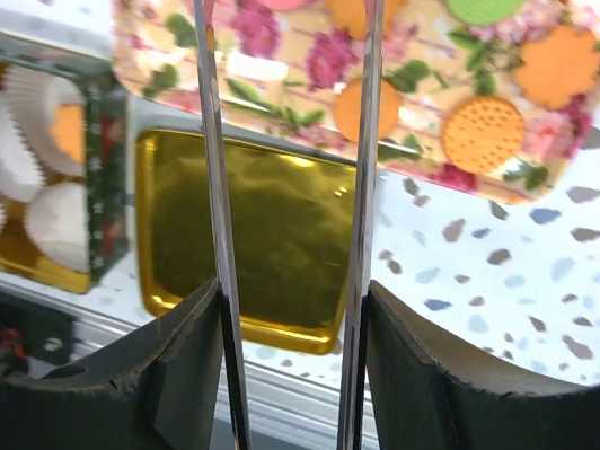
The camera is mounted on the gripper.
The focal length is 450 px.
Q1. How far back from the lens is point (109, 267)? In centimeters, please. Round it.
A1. About 36 cm

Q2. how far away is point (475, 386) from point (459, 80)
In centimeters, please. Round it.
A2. About 25 cm

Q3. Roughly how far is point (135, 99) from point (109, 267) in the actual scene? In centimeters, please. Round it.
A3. About 14 cm

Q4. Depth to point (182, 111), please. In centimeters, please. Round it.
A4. About 31 cm

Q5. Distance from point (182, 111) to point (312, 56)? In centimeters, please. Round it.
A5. About 10 cm

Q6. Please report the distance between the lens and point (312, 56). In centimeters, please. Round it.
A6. About 28 cm

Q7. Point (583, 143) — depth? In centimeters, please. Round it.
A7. About 28 cm

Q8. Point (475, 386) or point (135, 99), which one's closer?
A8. Point (475, 386)

